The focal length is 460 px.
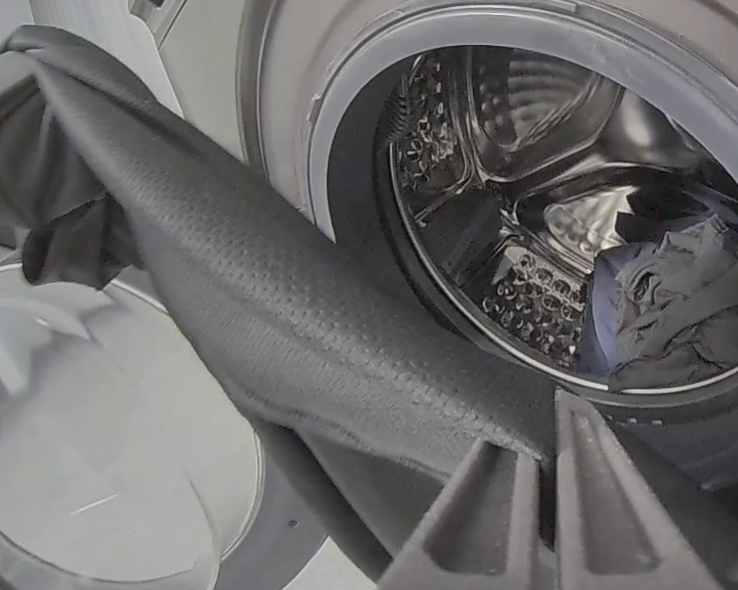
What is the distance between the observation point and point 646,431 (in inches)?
11.72

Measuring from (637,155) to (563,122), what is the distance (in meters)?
0.092

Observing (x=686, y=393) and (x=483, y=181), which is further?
(x=483, y=181)

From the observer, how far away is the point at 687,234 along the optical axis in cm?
33.8

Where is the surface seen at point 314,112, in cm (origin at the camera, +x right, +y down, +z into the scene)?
(-3.5, -10.2, 26.0)

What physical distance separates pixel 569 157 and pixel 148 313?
438mm

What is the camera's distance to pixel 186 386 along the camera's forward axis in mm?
363

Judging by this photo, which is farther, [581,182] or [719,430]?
[581,182]

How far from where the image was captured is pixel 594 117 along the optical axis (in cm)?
41.1

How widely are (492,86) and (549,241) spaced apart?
21.7 centimetres

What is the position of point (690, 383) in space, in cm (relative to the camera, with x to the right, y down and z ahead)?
(22.4, 8.0, 28.9)

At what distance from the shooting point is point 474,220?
539 millimetres

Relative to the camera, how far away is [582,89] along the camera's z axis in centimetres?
40.3

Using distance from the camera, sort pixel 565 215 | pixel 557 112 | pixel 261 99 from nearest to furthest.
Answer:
pixel 261 99, pixel 557 112, pixel 565 215

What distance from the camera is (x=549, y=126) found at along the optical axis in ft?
1.518

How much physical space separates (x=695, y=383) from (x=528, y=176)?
13.14 inches

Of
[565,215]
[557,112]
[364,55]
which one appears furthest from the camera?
[565,215]

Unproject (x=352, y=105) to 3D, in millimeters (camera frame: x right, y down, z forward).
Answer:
(-13, -99, 238)

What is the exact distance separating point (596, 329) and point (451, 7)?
37.5 centimetres

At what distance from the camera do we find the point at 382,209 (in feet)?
1.187

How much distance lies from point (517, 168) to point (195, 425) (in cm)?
43.6

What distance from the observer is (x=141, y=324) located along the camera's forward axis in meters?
0.350

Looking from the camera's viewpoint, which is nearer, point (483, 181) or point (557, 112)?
point (557, 112)
